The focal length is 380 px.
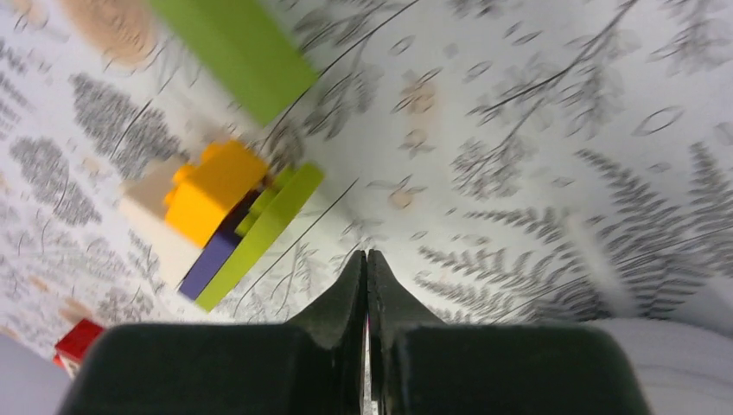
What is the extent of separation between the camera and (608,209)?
122 millimetres

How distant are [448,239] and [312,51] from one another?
0.087 meters

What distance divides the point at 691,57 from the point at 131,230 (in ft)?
0.875

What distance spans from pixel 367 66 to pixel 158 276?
0.216 meters

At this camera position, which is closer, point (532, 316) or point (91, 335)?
point (532, 316)

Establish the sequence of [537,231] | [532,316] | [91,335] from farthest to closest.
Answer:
[91,335], [532,316], [537,231]

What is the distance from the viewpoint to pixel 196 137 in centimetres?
16.0

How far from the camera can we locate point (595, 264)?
5.40 inches

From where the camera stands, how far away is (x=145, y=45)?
0.454ft

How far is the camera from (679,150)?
0.105 meters

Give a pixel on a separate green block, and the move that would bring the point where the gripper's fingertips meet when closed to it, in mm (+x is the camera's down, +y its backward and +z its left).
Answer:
(238, 47), offset (-63, 47, 35)

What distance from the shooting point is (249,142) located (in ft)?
0.499

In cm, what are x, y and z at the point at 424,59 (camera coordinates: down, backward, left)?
(-4.5, -11.1, -1.6)

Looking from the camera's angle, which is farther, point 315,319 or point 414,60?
point 414,60

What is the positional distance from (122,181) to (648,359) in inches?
9.73

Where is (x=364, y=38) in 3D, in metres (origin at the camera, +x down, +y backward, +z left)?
(-0.052, -0.112, 0.002)

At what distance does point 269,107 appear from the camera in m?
0.109

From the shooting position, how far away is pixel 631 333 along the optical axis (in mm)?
134
